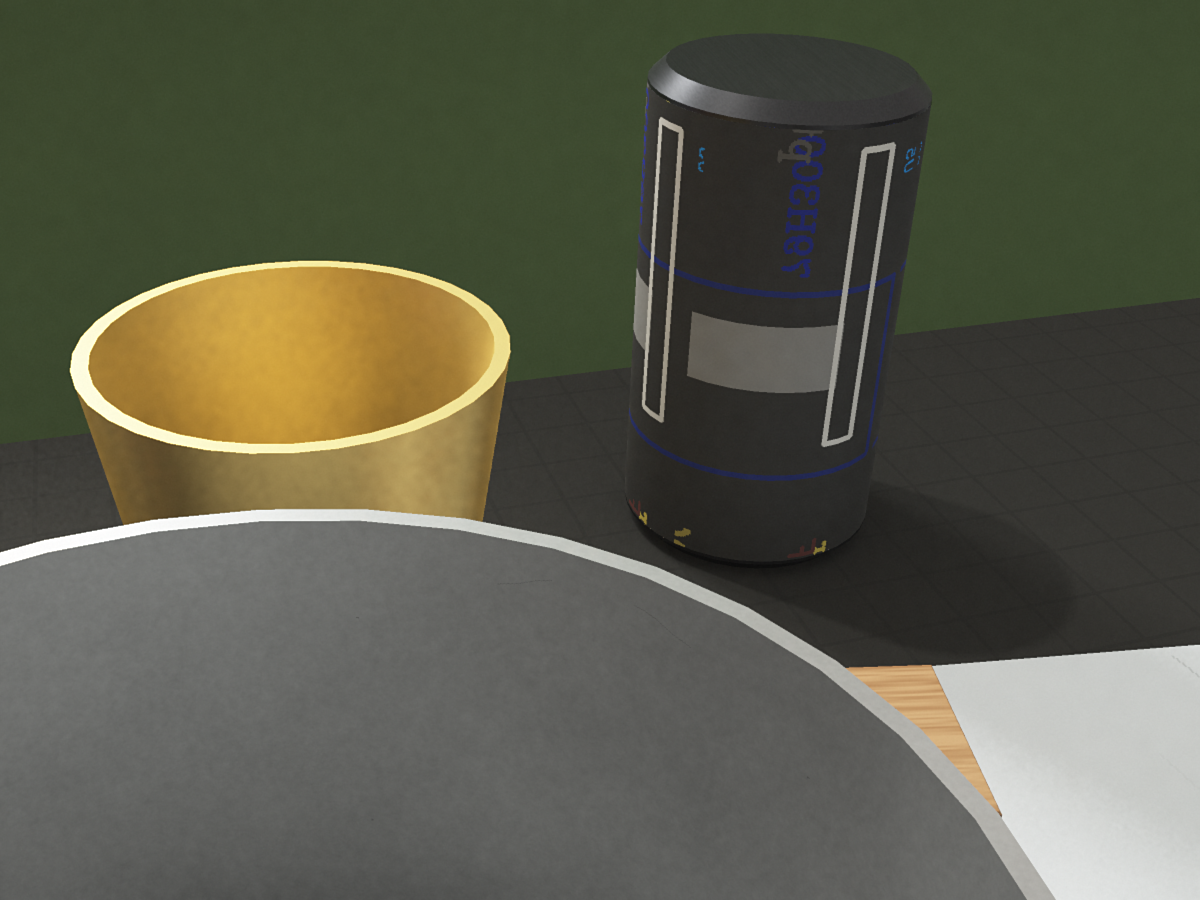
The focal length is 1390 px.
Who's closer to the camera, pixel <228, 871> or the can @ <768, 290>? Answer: Pixel <228, 871>
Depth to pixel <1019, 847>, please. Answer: 15.0cm
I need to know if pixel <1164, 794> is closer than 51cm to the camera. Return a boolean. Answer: True
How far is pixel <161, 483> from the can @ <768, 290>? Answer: 14.3cm
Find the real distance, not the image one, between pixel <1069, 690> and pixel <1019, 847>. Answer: 18.3cm
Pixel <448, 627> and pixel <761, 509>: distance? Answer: 15.2cm
